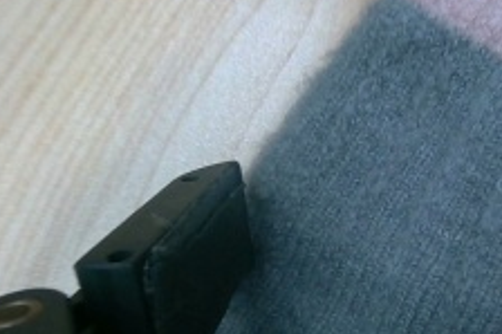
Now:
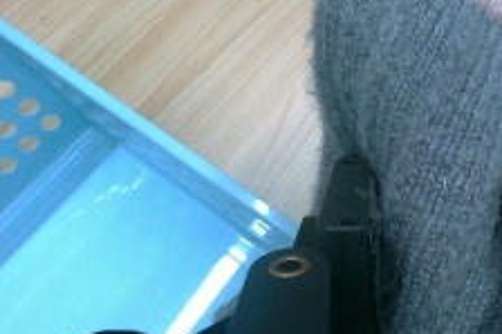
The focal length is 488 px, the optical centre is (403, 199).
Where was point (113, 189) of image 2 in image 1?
out of view
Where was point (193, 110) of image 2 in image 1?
out of view
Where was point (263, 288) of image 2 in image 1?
on the gripper
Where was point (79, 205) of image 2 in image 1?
out of view
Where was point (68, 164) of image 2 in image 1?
out of view
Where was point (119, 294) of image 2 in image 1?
out of view
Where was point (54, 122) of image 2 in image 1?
out of view
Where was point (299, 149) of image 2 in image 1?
out of view
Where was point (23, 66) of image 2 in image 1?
out of view
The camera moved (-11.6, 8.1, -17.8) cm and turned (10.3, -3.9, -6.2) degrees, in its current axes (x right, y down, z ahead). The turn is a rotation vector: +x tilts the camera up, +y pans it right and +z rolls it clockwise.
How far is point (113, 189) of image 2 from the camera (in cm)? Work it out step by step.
Match in image 1: out of view, so can't triangulate
Depth by eye ~ 27.1 cm
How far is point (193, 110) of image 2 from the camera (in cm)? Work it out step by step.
Match in image 1: out of view, so can't triangulate
Depth by eye ~ 28.7 cm
